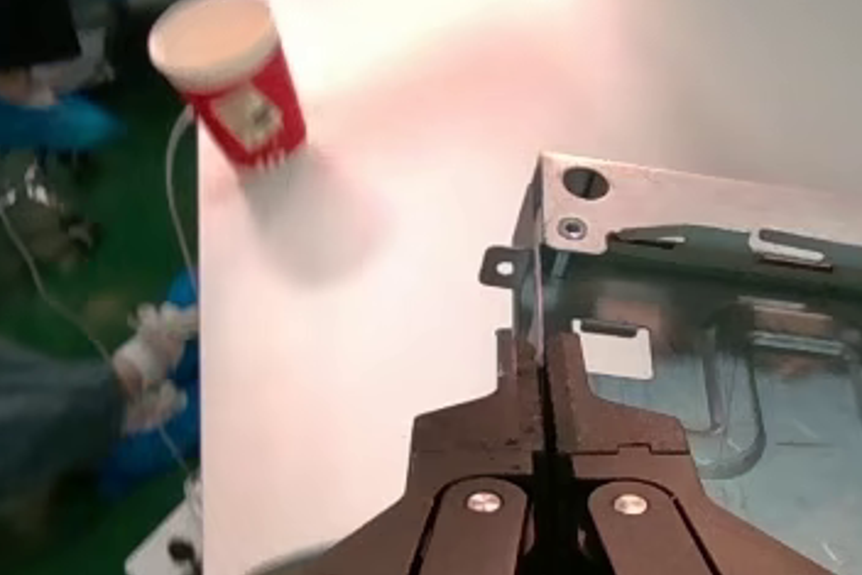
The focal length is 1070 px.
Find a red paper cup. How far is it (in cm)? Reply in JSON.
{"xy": [219, 57], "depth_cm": 65.2}
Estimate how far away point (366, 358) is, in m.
0.631
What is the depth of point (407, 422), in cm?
59.5
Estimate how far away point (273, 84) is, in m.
0.685
